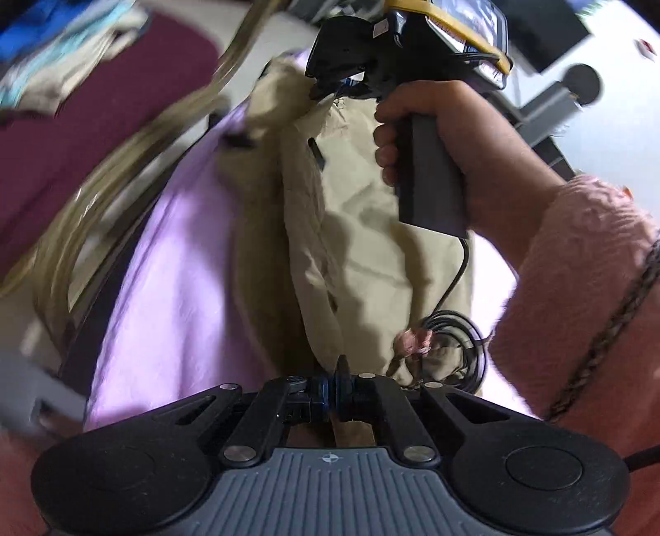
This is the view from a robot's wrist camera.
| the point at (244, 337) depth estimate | 7.6 inches |
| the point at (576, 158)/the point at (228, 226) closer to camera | the point at (228, 226) |
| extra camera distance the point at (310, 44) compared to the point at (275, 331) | 46.3 inches |
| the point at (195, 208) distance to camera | 8.1 inches |
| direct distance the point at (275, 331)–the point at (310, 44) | 74.5 inches |
